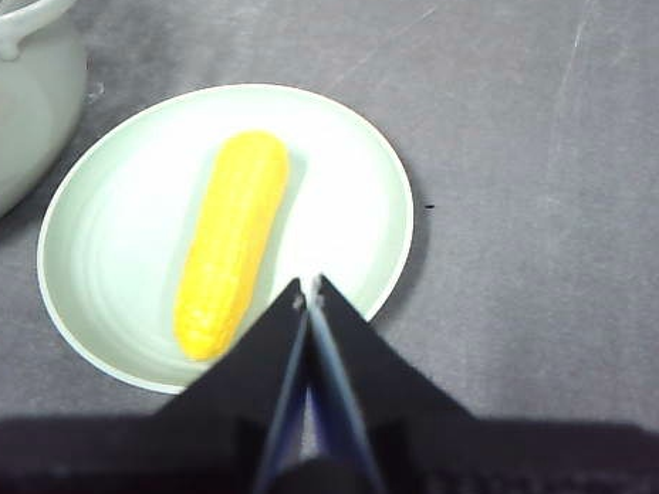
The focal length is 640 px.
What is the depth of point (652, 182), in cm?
36.6
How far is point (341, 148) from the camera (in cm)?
38.5
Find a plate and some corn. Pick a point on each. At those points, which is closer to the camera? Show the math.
Plate: pixel (120, 220), depth ≈ 37.0 cm
Corn: pixel (246, 186), depth ≈ 33.5 cm
Depths: 33.5 < 37.0
Answer: corn
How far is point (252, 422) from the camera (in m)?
0.07
